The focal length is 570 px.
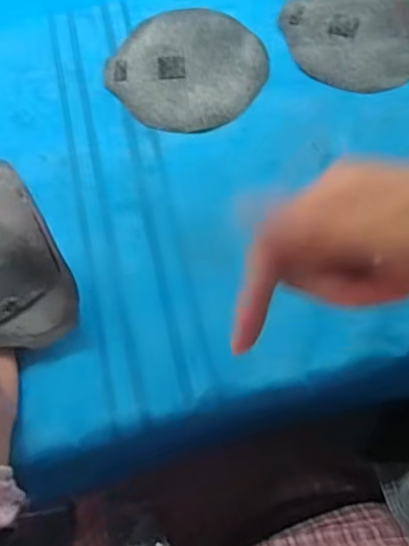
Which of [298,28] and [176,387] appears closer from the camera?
[176,387]

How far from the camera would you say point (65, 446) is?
44.4 centimetres

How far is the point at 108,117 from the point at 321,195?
371mm

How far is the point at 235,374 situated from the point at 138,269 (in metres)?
0.119

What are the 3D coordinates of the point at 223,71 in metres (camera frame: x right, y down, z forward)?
(0.018, -0.197, 0.543)

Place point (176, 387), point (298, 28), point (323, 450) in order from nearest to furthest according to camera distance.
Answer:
point (176, 387)
point (298, 28)
point (323, 450)

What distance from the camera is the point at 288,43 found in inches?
21.51

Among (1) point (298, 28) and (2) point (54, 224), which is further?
(1) point (298, 28)

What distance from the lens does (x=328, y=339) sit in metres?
0.451

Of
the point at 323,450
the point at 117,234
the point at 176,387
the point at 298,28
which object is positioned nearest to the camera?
the point at 176,387

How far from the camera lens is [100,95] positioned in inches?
21.54

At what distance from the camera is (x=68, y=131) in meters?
0.539

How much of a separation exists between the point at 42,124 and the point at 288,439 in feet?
1.437

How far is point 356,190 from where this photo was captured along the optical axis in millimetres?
211

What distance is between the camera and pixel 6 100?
0.554m

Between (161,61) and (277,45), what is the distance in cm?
11.6

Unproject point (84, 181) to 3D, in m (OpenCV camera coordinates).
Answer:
(-0.107, -0.082, 0.517)

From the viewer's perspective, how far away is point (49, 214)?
1.662 ft

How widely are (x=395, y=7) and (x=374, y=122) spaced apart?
0.139 m

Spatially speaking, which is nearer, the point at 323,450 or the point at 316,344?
the point at 316,344

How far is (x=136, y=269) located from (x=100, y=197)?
76 mm

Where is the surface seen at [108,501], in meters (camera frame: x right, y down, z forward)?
(-0.088, 0.212, 0.582)

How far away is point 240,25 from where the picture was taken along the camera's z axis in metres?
0.557
